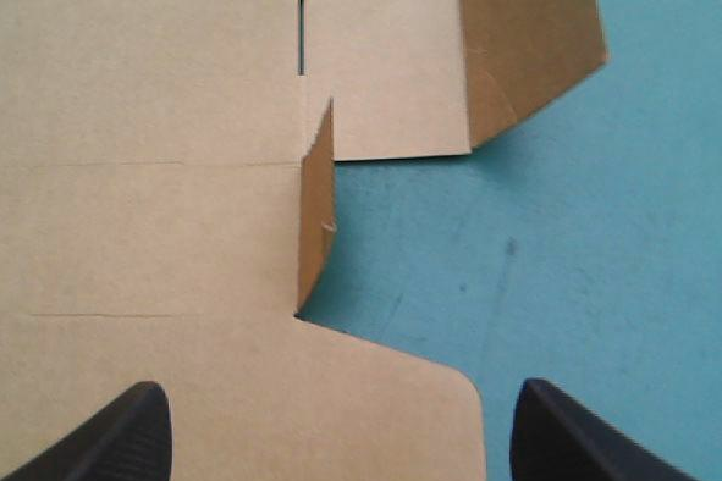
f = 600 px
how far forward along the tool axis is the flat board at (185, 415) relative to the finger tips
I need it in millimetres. 180
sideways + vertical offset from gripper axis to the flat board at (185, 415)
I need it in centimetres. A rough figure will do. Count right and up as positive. (-8, -12)
